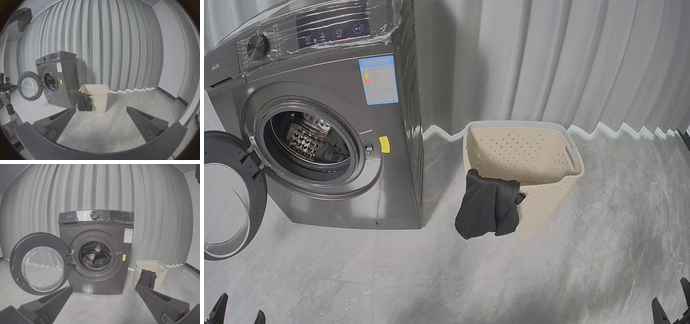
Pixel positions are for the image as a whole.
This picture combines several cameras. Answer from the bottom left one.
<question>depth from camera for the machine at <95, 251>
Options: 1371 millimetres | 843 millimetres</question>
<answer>843 millimetres</answer>
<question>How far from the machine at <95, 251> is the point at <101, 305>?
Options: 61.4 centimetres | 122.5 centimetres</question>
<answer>61.4 centimetres</answer>
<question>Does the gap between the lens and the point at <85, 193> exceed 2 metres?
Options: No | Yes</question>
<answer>No</answer>
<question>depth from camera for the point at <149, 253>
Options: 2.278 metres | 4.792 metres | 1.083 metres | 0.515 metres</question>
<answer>1.083 metres</answer>
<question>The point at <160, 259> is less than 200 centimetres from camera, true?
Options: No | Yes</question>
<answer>Yes</answer>
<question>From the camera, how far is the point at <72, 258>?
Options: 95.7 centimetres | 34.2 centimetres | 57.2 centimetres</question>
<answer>57.2 centimetres</answer>
